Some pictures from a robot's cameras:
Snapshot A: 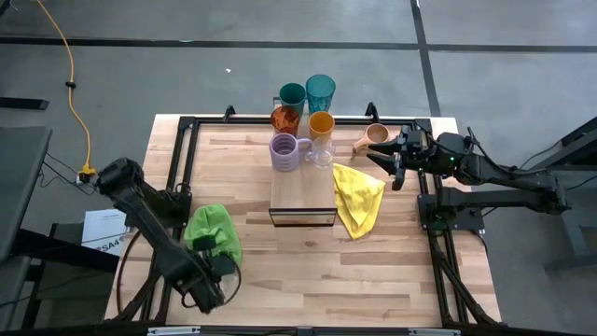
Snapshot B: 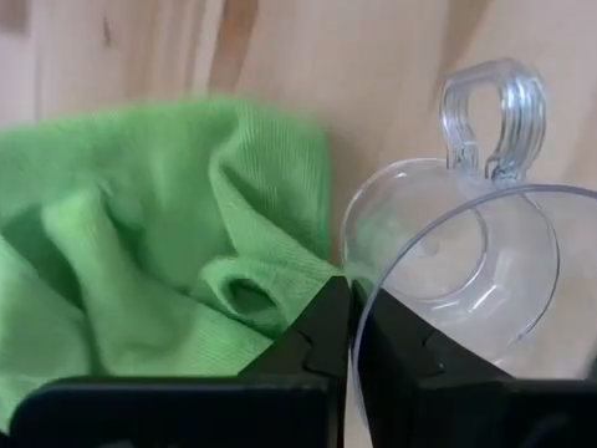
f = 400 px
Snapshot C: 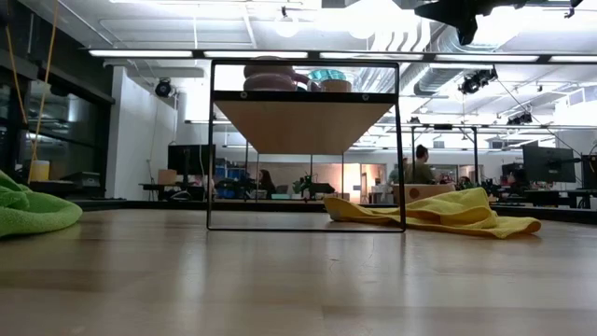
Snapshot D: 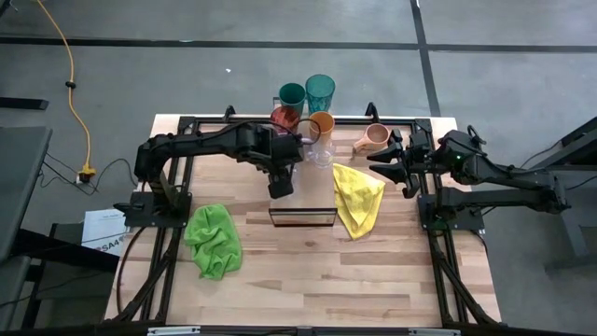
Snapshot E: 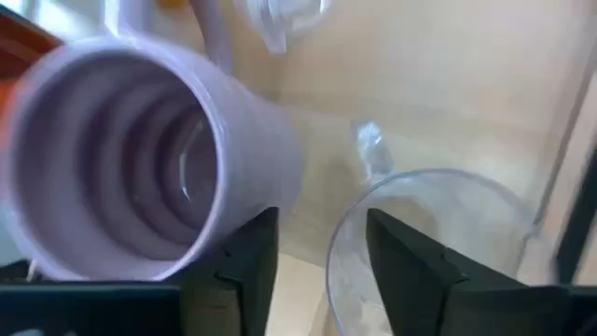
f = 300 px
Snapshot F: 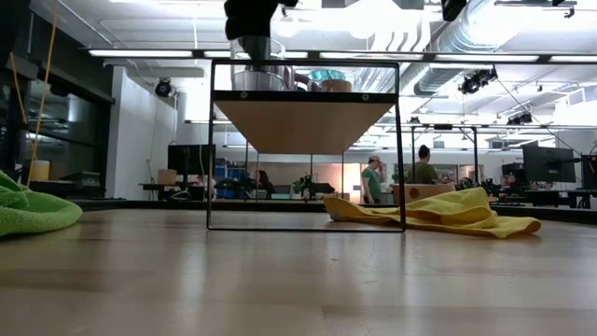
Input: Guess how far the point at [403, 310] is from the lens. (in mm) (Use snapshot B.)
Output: 82
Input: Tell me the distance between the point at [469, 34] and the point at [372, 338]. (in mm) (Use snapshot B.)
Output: 166
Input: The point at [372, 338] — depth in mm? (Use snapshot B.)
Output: 77
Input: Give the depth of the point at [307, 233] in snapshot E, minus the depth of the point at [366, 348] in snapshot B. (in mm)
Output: 106
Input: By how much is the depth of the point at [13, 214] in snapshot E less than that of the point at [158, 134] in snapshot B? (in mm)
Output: 93
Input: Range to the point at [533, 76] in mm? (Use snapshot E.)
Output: 169
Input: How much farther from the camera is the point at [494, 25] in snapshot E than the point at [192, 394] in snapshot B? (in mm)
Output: 136
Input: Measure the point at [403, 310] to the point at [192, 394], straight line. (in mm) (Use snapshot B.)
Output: 56
